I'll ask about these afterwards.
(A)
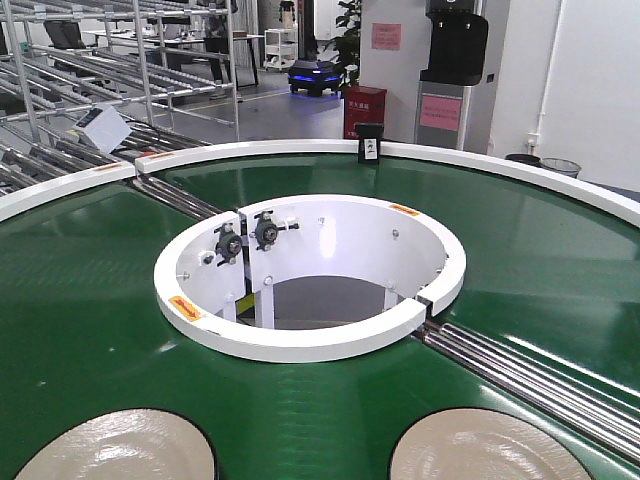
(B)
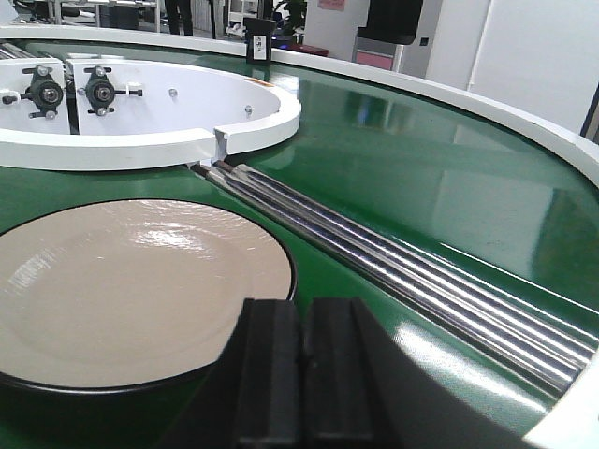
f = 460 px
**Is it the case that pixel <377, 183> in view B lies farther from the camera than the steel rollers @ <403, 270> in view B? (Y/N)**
Y.

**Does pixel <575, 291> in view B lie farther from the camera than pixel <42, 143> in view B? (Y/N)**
N.

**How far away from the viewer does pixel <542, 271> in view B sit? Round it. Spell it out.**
Nineteen inches.

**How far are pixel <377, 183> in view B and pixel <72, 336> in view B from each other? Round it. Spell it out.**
Eighteen inches.

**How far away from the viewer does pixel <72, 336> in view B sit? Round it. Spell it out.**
Eleven inches.

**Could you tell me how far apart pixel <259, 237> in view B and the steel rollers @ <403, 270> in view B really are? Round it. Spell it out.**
Six inches.

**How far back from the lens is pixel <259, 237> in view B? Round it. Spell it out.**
Fifteen inches.

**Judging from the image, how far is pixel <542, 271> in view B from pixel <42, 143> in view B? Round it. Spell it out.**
Twenty-two inches.

